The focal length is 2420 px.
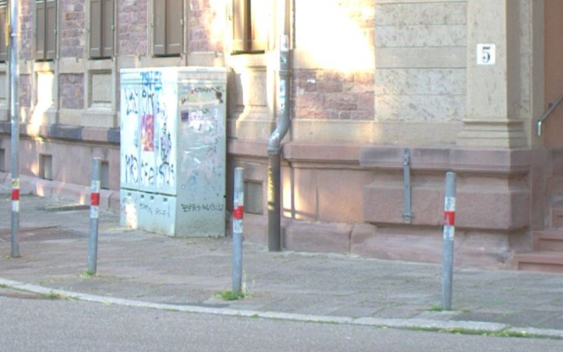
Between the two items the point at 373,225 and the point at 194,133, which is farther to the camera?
the point at 194,133

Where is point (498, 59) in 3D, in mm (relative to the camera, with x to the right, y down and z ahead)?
(1778, -947, 19951)

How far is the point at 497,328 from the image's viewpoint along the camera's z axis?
13.8m

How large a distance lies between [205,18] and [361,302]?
29.8 feet

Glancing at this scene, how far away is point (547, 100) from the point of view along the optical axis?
65.3 feet

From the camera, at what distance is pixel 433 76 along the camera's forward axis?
20506 millimetres

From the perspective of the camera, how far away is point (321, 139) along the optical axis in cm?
2146

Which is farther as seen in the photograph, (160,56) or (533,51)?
(160,56)

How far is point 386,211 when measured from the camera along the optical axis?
20940 mm

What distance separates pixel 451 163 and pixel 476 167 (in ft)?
11.7

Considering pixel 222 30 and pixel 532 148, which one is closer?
pixel 532 148

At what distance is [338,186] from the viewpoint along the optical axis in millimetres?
21373

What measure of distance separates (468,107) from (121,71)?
8.71 meters

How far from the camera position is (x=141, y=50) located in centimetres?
2733

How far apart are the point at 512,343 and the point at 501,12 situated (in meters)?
7.31

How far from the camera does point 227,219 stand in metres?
22.0

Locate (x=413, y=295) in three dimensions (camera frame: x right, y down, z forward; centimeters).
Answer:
(90, 81, 1656)

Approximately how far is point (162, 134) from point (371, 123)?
3.76m

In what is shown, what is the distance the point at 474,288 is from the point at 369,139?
4.45 meters

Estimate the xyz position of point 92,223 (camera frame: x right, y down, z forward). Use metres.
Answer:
(-1.72, 0.42, 22.01)

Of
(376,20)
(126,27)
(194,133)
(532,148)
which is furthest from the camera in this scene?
(126,27)

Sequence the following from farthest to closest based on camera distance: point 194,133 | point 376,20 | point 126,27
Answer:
point 126,27 → point 194,133 → point 376,20

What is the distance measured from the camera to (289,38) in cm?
2223
